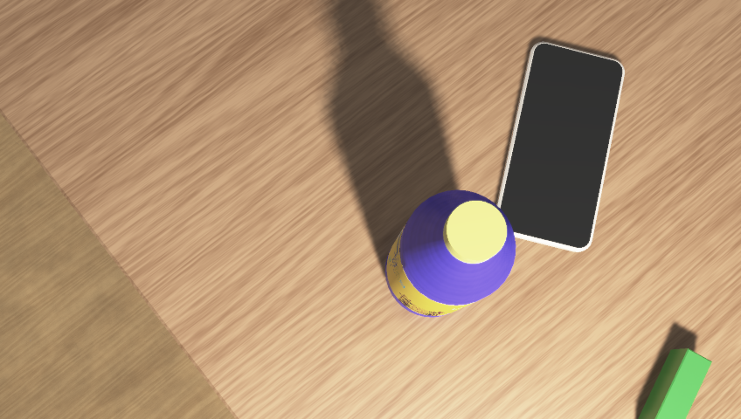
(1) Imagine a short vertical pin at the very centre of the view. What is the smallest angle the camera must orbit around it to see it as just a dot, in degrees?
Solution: Approx. 11°.
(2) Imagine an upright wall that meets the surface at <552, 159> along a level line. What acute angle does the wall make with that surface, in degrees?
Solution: Approx. 90°.
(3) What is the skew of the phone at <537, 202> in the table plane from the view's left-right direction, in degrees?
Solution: Approx. 77°.
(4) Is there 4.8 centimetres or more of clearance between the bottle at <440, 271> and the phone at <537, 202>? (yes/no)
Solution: No.
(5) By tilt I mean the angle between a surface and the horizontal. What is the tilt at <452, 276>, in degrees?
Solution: Approx. 63°.
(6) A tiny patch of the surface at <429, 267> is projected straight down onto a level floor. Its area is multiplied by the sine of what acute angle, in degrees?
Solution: Approx. 27°.
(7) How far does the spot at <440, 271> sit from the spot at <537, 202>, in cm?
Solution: Approx. 17.5 centimetres.
